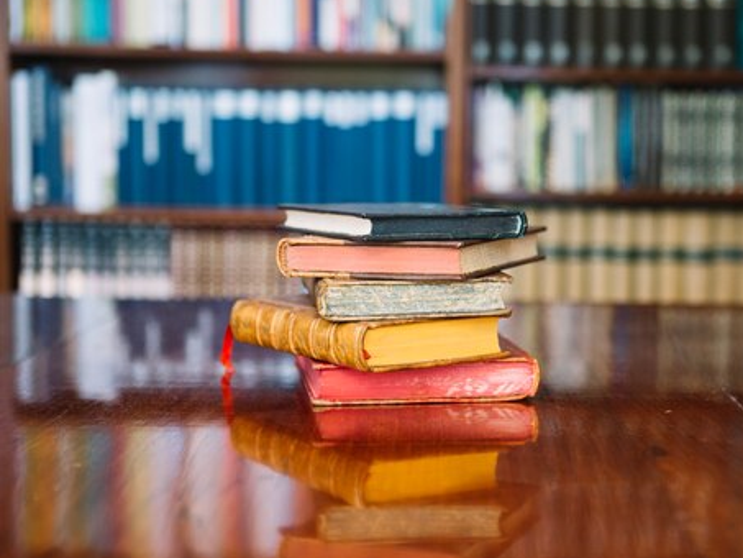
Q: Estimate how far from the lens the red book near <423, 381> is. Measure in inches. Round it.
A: The camera is 48in from the red book near <423, 381>.
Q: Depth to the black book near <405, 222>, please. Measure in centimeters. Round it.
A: It's roughly 121cm from the lens.
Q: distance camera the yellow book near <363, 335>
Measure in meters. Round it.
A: 1.18m or so.
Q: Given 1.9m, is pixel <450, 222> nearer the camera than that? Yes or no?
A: yes
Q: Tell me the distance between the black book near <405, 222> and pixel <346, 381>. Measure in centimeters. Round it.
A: It's about 11cm.
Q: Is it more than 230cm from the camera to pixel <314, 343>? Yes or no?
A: no
